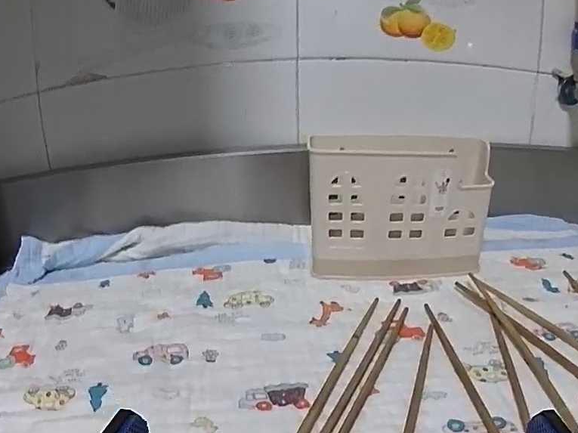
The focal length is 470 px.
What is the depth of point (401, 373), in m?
0.38
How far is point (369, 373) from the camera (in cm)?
37.7
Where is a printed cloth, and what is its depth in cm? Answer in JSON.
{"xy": [220, 341], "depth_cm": 40.8}
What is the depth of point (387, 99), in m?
0.55
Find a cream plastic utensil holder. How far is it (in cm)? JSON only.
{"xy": [397, 205], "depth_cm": 46.3}
